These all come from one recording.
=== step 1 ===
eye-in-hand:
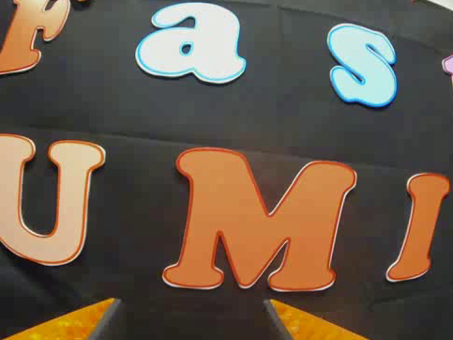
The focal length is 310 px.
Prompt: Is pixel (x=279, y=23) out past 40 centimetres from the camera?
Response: Yes

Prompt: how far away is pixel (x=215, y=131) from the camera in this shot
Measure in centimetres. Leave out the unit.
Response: 57.8

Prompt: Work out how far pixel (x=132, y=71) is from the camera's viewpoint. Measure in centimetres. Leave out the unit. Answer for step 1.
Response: 55.4

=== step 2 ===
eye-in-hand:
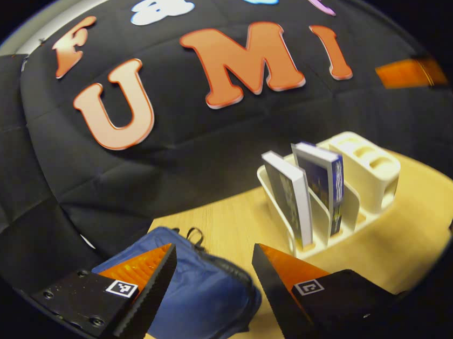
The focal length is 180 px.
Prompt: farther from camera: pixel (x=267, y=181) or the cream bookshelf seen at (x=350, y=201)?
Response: pixel (x=267, y=181)

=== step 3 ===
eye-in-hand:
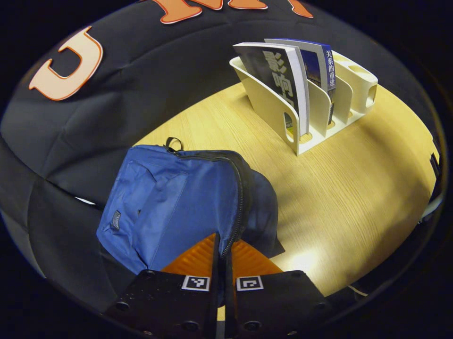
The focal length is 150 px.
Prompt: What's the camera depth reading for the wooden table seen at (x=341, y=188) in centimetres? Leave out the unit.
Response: 23.0

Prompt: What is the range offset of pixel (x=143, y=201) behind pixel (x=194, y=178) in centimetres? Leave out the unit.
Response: 3.9

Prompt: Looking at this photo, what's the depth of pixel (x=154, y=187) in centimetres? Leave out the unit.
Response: 26.2

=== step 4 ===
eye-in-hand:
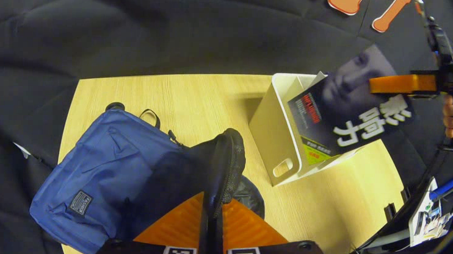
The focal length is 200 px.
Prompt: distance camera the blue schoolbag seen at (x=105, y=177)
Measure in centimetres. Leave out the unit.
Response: 26.6

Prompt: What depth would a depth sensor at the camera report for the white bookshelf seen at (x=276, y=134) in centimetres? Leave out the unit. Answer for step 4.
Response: 44.1

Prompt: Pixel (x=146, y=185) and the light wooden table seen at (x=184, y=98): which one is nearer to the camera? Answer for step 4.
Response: pixel (x=146, y=185)

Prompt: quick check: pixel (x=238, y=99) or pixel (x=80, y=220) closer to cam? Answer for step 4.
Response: pixel (x=80, y=220)

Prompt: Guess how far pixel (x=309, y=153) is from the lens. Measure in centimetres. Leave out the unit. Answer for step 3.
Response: 29.1

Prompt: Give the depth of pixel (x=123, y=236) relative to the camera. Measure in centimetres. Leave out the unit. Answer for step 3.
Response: 22.6

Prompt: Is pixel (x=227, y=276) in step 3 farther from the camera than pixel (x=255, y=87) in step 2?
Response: No

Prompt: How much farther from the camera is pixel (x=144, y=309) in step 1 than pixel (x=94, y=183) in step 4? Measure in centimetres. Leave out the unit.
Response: 33.9

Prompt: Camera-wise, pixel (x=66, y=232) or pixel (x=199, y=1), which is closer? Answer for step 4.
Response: pixel (x=66, y=232)

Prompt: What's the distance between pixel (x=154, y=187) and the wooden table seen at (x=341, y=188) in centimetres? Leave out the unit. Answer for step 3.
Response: 36.5

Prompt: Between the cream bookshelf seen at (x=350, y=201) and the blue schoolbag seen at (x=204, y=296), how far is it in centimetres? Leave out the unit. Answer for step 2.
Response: 39.7

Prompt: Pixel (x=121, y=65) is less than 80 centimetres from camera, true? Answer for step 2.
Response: Yes

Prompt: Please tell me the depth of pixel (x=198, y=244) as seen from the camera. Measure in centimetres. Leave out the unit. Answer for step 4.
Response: 7.9

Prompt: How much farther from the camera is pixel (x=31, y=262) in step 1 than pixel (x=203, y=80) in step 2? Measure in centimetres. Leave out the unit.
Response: 7.7

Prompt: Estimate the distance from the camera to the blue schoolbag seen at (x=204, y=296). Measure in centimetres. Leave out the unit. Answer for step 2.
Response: 26.3

